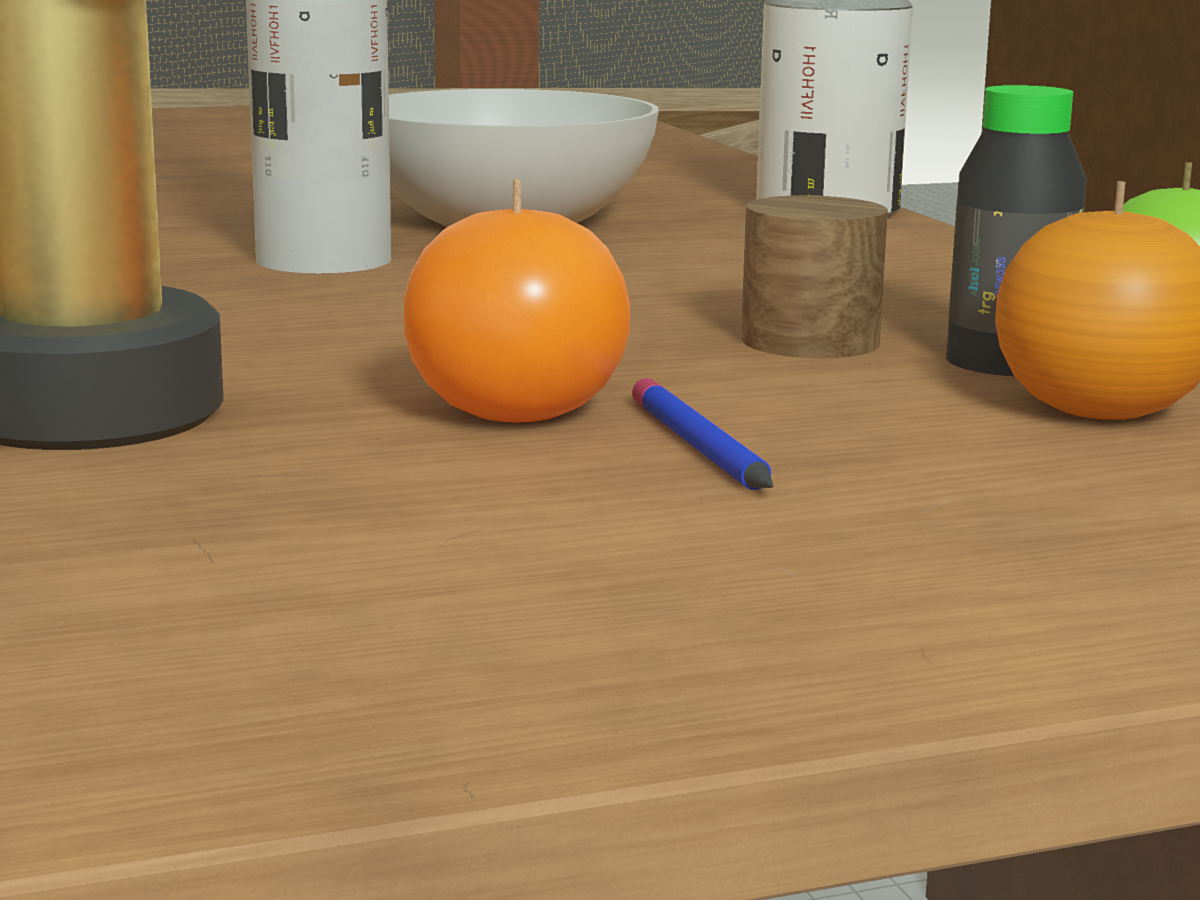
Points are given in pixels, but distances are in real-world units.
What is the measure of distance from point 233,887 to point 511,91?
0.707m

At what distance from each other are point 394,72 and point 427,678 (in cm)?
407.0

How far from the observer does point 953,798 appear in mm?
399

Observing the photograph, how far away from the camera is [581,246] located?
592 millimetres

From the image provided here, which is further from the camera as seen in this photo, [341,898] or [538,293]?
[538,293]

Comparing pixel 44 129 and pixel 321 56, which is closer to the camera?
pixel 44 129

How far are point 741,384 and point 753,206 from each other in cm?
8.2

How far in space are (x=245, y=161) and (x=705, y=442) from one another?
0.628 m

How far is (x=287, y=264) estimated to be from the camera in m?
0.832

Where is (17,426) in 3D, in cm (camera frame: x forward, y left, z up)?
(57.4, 17.4, 0.7)

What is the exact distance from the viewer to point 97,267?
0.580 meters

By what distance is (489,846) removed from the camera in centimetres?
36.5

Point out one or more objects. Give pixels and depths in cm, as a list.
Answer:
- can [834,99]: 94.0 cm
- bowl [495,155]: 87.2 cm

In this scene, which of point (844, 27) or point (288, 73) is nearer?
point (288, 73)

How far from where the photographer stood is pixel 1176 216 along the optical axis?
70.3 cm

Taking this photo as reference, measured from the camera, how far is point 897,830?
0.396 m

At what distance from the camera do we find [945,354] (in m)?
0.709

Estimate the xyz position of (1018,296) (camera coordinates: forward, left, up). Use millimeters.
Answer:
(612, -133, 49)
